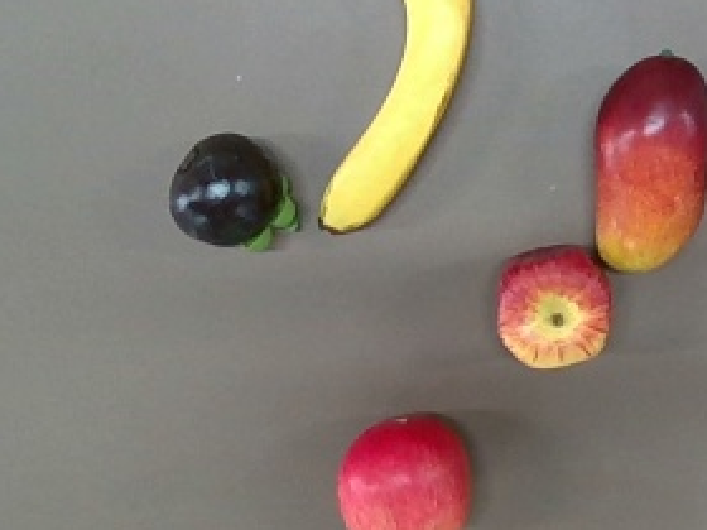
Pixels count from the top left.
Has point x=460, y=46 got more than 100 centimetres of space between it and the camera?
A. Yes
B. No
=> B
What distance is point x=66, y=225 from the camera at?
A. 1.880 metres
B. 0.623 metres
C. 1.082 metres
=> B
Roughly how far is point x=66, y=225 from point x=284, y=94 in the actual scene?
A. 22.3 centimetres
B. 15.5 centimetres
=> B
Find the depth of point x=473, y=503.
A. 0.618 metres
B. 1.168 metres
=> A
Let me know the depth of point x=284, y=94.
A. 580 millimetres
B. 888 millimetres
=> A
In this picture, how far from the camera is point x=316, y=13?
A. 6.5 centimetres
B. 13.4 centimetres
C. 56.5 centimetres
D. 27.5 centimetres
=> C
